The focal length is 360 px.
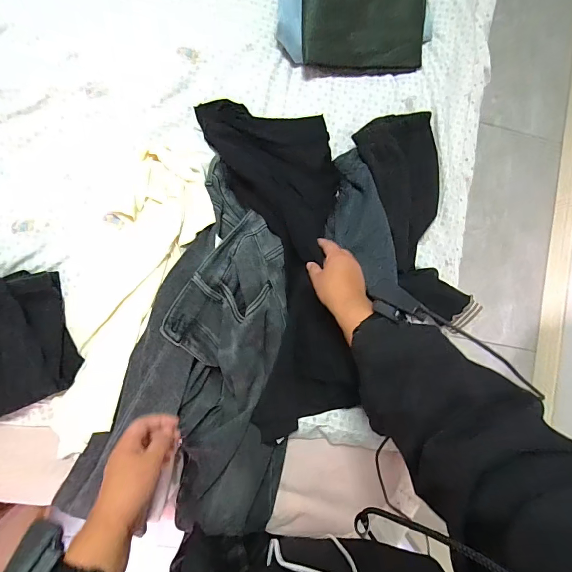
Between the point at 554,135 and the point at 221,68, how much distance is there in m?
1.33

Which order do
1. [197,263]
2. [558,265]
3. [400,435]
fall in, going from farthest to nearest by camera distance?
[558,265], [197,263], [400,435]

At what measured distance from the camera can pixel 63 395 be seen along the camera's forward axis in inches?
23.88

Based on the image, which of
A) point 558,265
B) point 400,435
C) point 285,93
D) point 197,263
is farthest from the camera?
point 558,265

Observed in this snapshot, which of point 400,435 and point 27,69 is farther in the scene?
point 27,69

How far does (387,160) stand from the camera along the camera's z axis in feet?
2.10

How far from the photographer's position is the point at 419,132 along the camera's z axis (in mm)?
680

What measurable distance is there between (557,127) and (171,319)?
1567 millimetres

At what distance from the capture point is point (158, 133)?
2.141 ft

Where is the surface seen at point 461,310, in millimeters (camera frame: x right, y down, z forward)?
(300, 42, 624)

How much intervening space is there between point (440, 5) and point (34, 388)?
1012 millimetres

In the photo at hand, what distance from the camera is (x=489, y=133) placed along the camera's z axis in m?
1.31

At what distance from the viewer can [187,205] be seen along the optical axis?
62.1 cm

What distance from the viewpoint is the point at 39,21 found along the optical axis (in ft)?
2.09

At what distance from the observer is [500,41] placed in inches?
53.51

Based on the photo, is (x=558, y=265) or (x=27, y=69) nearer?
(x=27, y=69)

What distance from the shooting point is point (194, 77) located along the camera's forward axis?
663mm

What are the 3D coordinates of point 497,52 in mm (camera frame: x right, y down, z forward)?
(787, -868, 1357)

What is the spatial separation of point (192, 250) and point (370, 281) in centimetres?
30.2

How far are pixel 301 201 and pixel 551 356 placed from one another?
3.755ft

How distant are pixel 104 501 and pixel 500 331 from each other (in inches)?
50.61

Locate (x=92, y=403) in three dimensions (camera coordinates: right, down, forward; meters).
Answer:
(-0.318, 0.192, 0.598)

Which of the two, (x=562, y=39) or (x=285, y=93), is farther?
(x=562, y=39)
